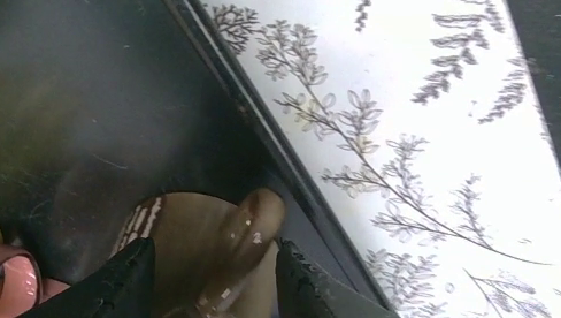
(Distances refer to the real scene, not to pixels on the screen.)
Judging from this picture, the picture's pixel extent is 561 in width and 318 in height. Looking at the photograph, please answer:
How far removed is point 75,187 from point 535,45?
0.16 metres

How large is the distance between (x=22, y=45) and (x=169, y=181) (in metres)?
0.07

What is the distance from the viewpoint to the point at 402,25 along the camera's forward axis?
0.14 meters

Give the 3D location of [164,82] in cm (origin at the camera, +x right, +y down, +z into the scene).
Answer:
(-3.7, -2.4, 15.5)

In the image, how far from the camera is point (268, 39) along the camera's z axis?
0.14 metres

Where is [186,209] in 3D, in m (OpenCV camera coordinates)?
(-0.031, 0.016, 0.158)

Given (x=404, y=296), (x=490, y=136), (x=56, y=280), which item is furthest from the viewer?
(x=56, y=280)

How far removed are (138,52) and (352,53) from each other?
2.51 inches

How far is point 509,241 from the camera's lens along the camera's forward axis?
0.18 meters

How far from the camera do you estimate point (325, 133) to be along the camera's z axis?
161 millimetres

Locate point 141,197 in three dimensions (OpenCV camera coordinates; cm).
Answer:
(-5.4, 1.5, 18.7)

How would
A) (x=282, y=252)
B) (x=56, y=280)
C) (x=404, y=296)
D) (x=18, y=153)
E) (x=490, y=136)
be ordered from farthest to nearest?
(x=56, y=280)
(x=404, y=296)
(x=18, y=153)
(x=490, y=136)
(x=282, y=252)

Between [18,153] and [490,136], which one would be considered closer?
[490,136]

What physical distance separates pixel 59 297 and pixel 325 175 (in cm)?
10.2

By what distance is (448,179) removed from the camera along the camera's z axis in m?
0.17

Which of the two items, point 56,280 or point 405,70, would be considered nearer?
point 405,70

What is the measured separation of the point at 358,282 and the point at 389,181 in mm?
35

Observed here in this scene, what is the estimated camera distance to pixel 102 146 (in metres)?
0.17

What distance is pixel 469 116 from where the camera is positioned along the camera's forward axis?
5.96 inches

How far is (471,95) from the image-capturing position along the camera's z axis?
147mm

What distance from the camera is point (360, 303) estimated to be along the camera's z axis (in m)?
0.10
